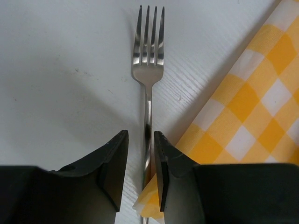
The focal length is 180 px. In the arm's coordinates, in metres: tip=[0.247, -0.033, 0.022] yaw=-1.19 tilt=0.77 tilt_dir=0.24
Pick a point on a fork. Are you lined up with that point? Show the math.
Fork: at (148, 70)
Spot straight below the gripper: (142, 131)
Gap right in the image ~ 0.006 m
Gap up in the image ~ 0.053 m
Image right, in the arm's axes = (cos(yaw), sin(yaw)) = (cos(-1.19), sin(-1.19)) = (0.372, -0.928)
Image up, in the arm's axes = (-sin(yaw), cos(yaw)) = (0.928, 0.372)
Move = gap right * image right + gap up * image up = 0.006 * (0.372, -0.928) + 0.053 * (0.928, 0.372) = (0.051, 0.014) m
New position = tip + move = (0.247, -0.033) + (0.051, 0.014) = (0.298, -0.019) m
Length of the move = sqrt(0.051**2 + 0.014**2) = 0.053 m
Lined up (within 0.02 m)? 0.053 >= 0.02, so no
